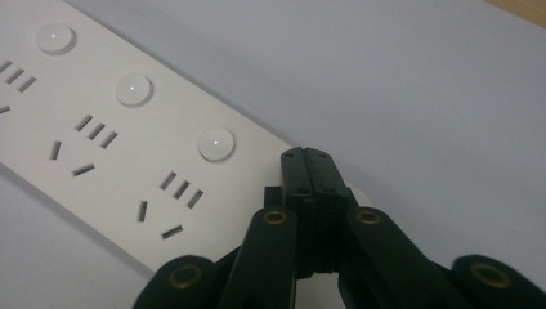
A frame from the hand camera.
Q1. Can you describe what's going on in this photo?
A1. A black robotic gripper is held over a white power strip with round buttons, lying on a pale surface.

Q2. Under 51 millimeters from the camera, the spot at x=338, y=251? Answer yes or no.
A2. No

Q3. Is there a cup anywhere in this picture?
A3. No, there's no cup.

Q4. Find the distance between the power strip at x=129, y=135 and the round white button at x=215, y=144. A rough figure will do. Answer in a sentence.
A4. Taking depth into account, the power strip at x=129, y=135 and the round white button at x=215, y=144 are 34 millimeters apart.

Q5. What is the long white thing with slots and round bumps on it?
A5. A power strip

